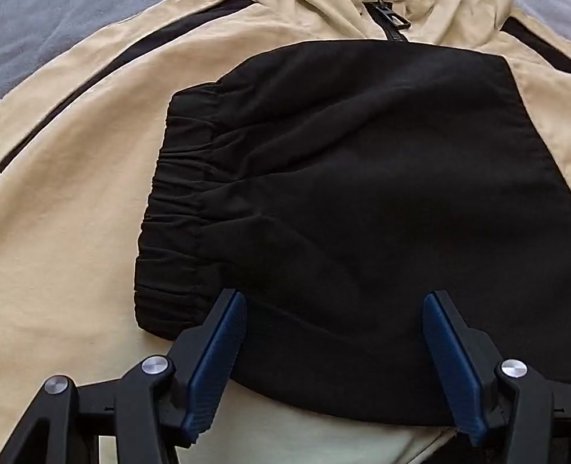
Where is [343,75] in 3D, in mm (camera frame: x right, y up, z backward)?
(25, 72, -152)

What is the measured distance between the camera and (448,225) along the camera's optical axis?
12.7 cm

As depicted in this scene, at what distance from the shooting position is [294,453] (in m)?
0.098

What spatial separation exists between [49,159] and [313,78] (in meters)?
0.129

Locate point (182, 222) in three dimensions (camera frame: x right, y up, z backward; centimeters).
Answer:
(-3.7, 0.3, -12.3)

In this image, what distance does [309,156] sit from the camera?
0.139m

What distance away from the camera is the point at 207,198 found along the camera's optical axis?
127 millimetres

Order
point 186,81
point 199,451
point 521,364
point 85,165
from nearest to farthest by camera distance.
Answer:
point 521,364
point 199,451
point 85,165
point 186,81

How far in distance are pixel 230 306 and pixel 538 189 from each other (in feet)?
0.459

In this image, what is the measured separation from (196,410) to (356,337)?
6.1 cm

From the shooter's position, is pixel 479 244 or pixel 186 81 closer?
pixel 479 244

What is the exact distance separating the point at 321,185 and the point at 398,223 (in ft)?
0.105

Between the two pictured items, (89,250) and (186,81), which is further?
(186,81)

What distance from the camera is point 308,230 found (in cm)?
12.6

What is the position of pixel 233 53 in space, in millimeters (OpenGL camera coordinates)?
(-29, 93, -169)

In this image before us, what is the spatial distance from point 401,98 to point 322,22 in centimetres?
8.7

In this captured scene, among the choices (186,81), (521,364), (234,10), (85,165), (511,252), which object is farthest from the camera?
(234,10)

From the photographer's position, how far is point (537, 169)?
0.136 metres

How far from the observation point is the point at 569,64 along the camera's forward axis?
18.3 cm

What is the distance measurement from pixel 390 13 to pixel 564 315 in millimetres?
213

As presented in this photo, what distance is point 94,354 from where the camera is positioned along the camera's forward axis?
0.365 feet

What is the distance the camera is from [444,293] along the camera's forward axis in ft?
0.351

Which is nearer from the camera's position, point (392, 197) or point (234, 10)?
point (392, 197)
